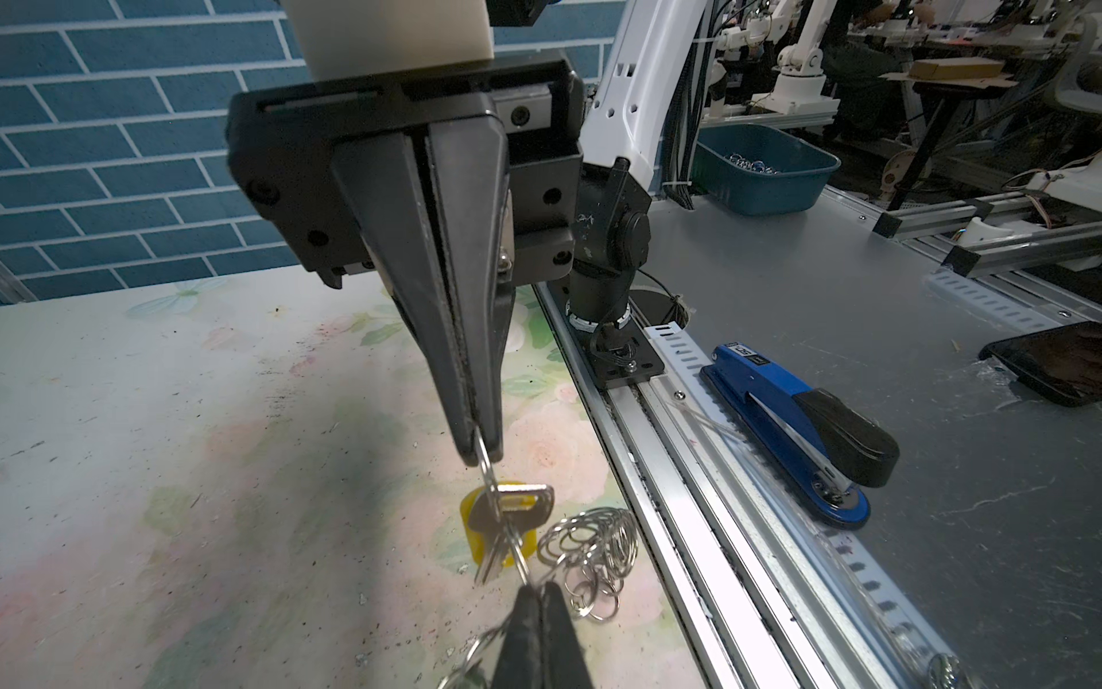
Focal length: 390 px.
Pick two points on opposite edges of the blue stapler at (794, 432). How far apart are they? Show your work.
Physical span ~ 15.2 cm
Opposite edges: (702, 368), (870, 486)
Span in the image = sqrt((870 - 702)**2 + (486 - 368)**2) = 205 px
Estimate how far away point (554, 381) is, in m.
0.38
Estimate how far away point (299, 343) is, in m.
0.43
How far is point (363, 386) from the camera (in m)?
0.38
